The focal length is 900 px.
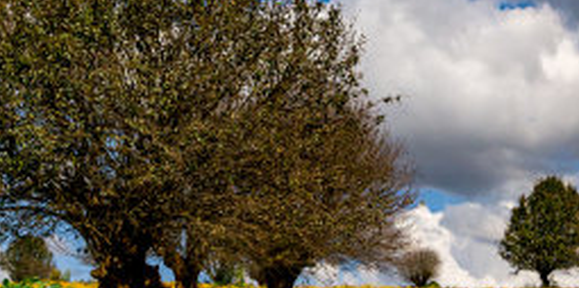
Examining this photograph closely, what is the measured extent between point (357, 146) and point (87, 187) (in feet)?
31.8

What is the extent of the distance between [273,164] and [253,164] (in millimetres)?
537

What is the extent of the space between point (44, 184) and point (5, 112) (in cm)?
202

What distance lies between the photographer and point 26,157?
2259cm

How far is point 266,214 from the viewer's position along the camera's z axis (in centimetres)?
2443

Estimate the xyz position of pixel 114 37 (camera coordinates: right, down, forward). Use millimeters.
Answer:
(-4307, -2687, 23542)

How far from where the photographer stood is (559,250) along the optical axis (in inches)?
2395

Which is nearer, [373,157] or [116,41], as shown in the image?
[116,41]

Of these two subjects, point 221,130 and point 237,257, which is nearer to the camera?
point 221,130

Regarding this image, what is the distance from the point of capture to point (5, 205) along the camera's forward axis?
24.1 m

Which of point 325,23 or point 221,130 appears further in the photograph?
point 325,23

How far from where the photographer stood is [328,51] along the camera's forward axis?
1062 inches

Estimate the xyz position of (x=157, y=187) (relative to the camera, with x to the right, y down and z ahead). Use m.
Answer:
(-3.19, 1.07, 23.09)

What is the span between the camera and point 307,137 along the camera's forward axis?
26.3m

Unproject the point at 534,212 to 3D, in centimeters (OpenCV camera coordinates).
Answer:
(1753, 492, 6264)

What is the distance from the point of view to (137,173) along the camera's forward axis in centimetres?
2266

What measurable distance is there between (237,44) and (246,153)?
2.94m

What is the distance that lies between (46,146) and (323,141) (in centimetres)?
797

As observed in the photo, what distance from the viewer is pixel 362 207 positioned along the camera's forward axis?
2911cm

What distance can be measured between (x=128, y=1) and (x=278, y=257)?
8989 millimetres

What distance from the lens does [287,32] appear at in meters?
26.3
